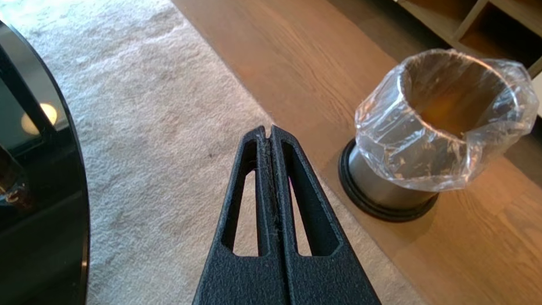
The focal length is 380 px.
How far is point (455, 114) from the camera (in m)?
0.73
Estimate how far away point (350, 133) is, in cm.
96.2
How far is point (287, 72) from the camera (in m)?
1.05
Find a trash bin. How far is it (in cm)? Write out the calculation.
Pixel: (448, 111)
Edge pixels: (349, 195), (507, 60)
Span in the image = sqrt((507 - 349)^2 + (195 - 60)^2) = 208 px
Physical span: about 39.3 cm
Distance from the camera = focal length * physical span / span in the image = 380 * 39.3 / 208 = 71.8 cm
